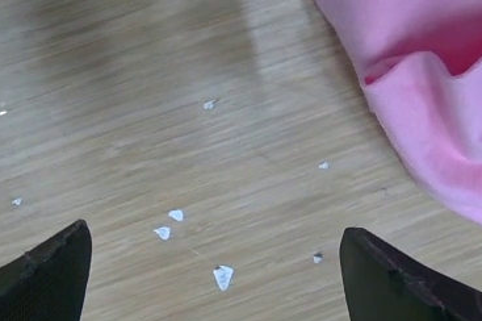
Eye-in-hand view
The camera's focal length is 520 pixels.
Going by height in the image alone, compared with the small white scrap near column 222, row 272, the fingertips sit higher.
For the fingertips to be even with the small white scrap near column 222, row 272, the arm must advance 37 millimeters.
